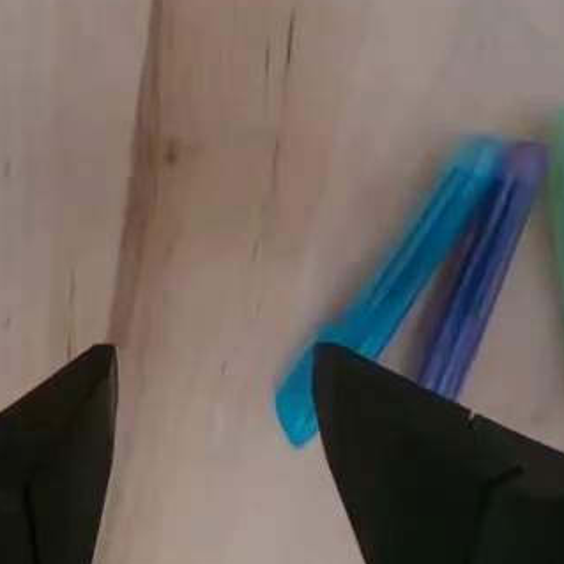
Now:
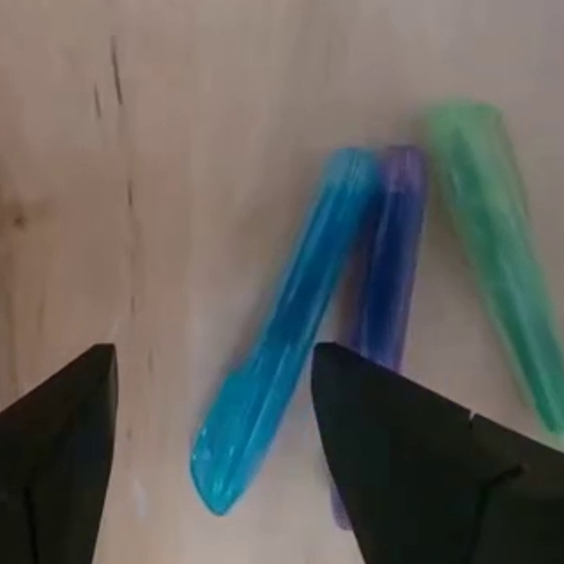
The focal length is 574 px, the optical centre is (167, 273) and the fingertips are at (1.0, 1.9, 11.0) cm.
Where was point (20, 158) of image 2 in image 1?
[185, 100]
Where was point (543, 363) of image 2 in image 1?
out of view
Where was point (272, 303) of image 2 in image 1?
[381, 265]
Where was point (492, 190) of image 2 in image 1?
out of view
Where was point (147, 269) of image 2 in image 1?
[276, 218]
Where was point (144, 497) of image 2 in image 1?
[226, 422]
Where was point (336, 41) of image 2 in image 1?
[490, 40]
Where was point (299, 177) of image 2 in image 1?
[431, 156]
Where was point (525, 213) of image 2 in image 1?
out of view
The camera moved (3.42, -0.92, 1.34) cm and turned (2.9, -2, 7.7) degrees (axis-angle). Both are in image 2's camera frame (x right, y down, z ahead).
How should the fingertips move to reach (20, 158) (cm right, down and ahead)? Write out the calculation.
Match in image 1: (185, 100)
Lens distortion: small
Without the rotation = (185, 100) rotated by (-2.9, 2, -7.7) degrees = (184, 129)
Parallax in x = 184 − 20 = 164 px
Pixels from centre = 184 − 167 = 17 px
Depth = (focal length × move right − pixels from centre × move ahead) / parallax = (574 × 3.42 − 17 × 1.34) / 164 = (1963.08 − 22.78) / 164 = 1940.3 / 164 = 11.8 cm
Right of the camera = (x − centre x) × depth / focal length = (20 − 167) × 11.8 / 574 = -3.0 cm
Down from the camera = (y − centre y) × depth / focal length = (158 − 273) × 11.8 / 574 = -2.4 cm
Offset = (right, down, depth) − fingertips = (-3.0, -2.4, 11.8) − (1.0, 1.9, 11.0) = (-4.0, -4.3, 0.8) cm
Between the fingers? no
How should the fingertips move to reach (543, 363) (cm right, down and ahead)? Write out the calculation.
Match in image 1: out of view, so can't triangulate
Depth ≈ 12.6 cm
Right of the camera = (x − centre x) × depth / focal length = (543 − 167) × 12.6 / 574 = 8.3 cm
Down from the camera = (y − centre y) × depth / focal length = (363 − 273) × 12.6 / 574 = 2.0 cm
Offset = (right, down, depth) − fingertips = (8.3, 2.0, 12.6) − (1.0, 1.9, 11.0) = (7.3, 0.1, 1.6) cm
Between the fingers? no
